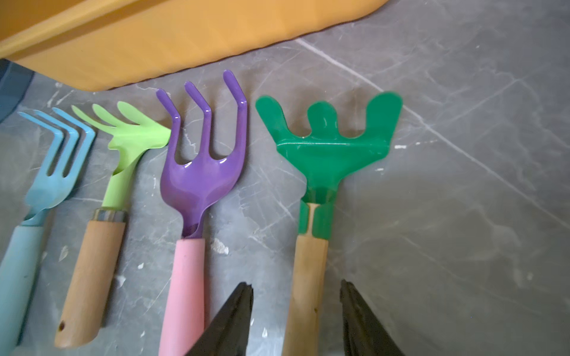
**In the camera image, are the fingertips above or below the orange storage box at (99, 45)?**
below

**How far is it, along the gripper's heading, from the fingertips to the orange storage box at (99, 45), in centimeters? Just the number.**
11

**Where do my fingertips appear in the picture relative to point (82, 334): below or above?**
above

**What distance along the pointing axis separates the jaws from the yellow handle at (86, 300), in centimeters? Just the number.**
3

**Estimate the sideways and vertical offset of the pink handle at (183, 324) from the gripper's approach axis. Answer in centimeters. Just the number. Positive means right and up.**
-6, -4

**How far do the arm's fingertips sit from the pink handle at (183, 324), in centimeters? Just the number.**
8

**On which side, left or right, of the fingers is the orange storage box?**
left

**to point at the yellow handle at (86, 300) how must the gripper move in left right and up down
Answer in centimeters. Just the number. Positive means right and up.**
-15, -5

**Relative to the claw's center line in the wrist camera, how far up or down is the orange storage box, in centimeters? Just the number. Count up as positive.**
10

